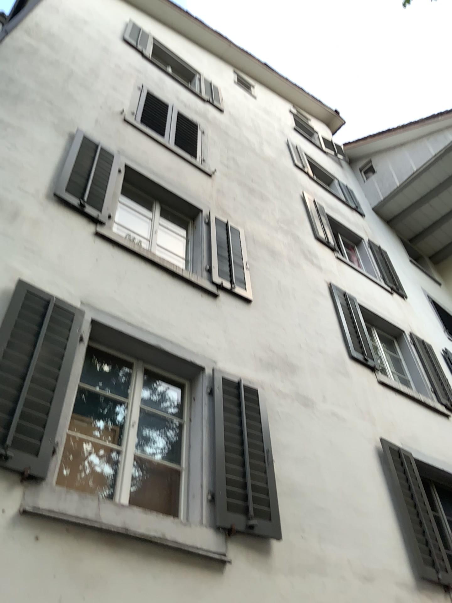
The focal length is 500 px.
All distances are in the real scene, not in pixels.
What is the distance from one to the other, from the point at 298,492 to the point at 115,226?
9.71 feet

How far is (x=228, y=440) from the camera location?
4016 millimetres

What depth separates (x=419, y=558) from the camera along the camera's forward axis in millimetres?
4590

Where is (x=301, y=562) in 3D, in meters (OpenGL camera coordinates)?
(0.55, -1.94, -3.72)

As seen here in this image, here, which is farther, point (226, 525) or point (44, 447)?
point (226, 525)

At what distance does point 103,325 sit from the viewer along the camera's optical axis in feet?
13.2

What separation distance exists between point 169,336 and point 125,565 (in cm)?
192

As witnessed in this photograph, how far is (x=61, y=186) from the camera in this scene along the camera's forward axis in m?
4.73

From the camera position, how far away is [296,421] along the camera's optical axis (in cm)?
475

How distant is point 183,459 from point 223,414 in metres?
0.51

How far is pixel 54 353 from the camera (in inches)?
135

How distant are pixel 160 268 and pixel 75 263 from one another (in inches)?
38.9

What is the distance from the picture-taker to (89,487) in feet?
11.2

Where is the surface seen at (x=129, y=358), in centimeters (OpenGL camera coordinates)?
(-81, -48, -421)

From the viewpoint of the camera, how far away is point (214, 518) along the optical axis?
351cm

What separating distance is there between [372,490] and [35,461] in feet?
10.8

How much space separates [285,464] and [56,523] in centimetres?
206

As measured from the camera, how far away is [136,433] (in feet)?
12.4

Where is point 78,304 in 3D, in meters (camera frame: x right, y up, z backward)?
(-1.17, -0.03, -3.94)
